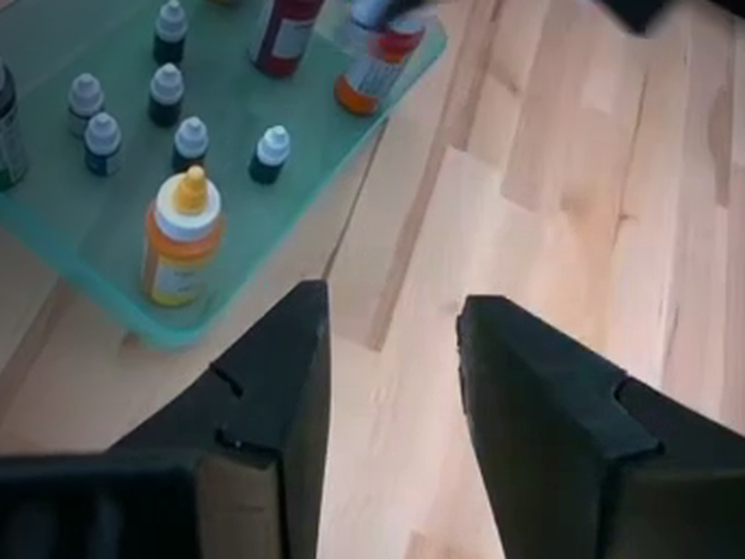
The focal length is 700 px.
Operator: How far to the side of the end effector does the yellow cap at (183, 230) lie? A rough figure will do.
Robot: 8 cm left
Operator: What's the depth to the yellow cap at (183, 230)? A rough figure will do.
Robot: 30 cm
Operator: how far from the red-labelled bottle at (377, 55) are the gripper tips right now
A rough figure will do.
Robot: 32 cm
